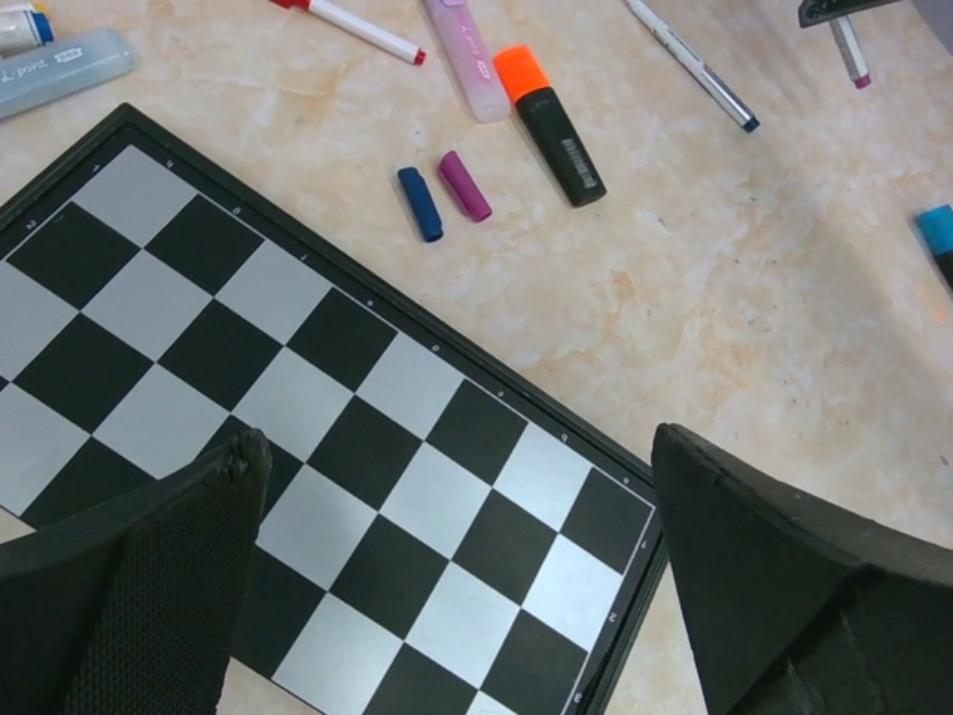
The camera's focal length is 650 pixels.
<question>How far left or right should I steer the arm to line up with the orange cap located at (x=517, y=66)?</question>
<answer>Right by 1.2in.</answer>
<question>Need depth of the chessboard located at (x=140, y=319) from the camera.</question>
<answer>10.1in.</answer>
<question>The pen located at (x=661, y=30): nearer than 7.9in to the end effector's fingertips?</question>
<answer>No.</answer>
